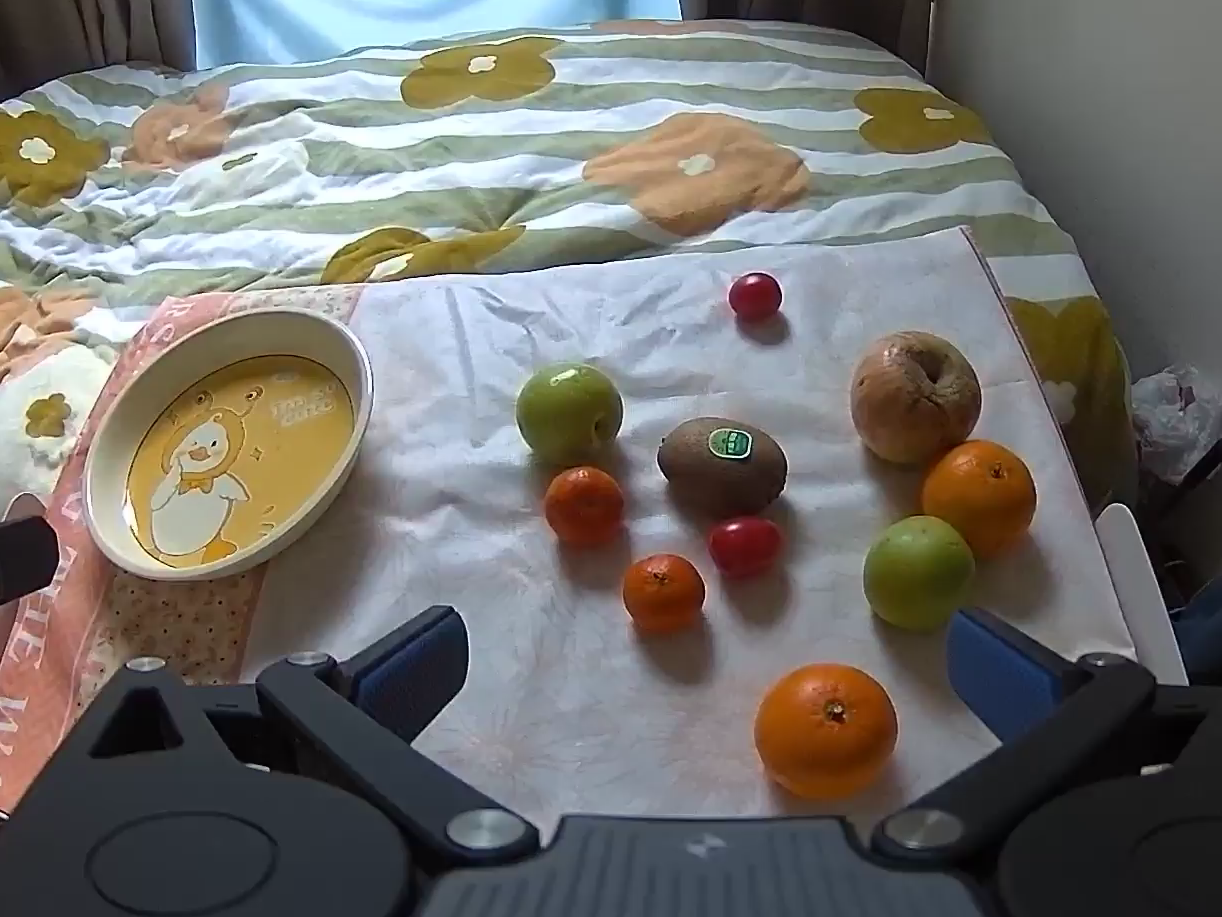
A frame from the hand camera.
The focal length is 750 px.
the kiwi depth (centimetres) = 35.9
depth at the red tomato @ (741, 546) (centimetres) = 34.5
the kiwi est. width (centimetres) = 6.5
depth to the green apple @ (919, 569) (centimetres) = 32.0
